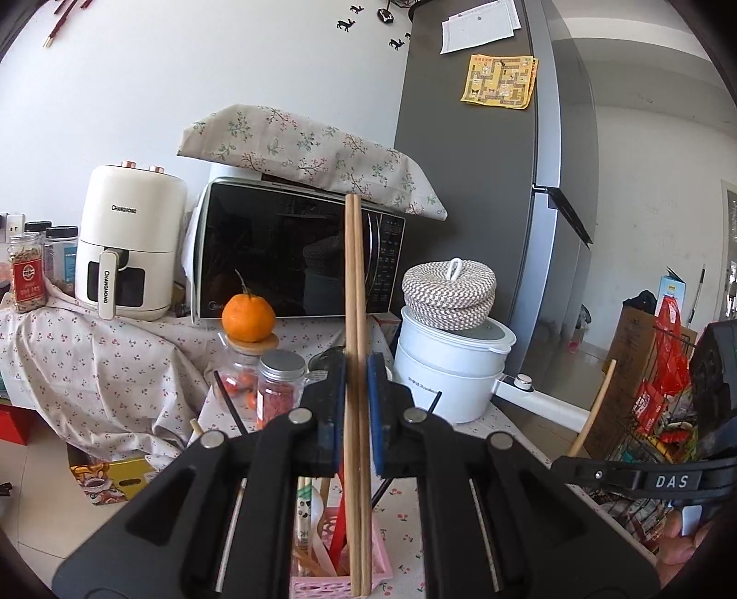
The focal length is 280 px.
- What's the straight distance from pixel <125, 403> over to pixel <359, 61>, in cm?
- 121.1 centimeters
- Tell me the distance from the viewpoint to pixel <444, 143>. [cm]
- 76.0 centimeters
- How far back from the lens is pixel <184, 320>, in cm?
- 49.5 centimeters
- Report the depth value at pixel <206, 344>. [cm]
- 48.7 centimeters
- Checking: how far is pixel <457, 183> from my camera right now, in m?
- 0.734 meters
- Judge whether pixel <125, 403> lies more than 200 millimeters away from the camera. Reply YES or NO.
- YES
